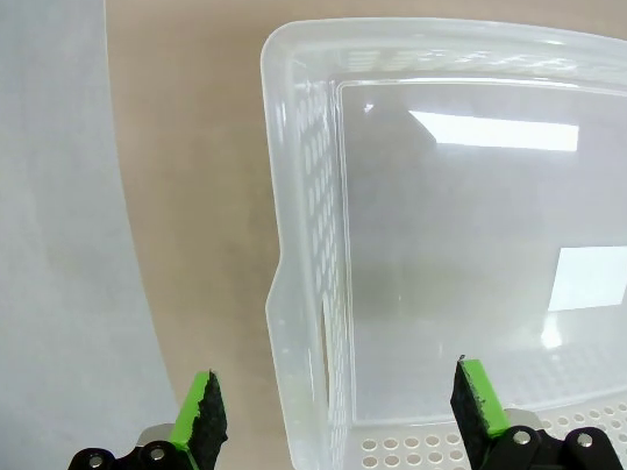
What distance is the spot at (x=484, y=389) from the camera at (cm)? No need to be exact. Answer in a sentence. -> Its depth is about 12 centimeters.
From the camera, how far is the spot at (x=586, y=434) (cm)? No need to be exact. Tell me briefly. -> Somewhere near 10 centimeters.
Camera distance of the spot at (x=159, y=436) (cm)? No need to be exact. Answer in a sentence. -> I'd estimate 12 centimeters.
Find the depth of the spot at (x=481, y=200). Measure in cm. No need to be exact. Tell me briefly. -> Looks like 17 centimeters.
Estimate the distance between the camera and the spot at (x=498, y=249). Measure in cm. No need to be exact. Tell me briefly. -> About 18 centimeters.
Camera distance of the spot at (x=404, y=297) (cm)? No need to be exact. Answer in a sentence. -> The camera is 19 centimeters from the spot at (x=404, y=297).
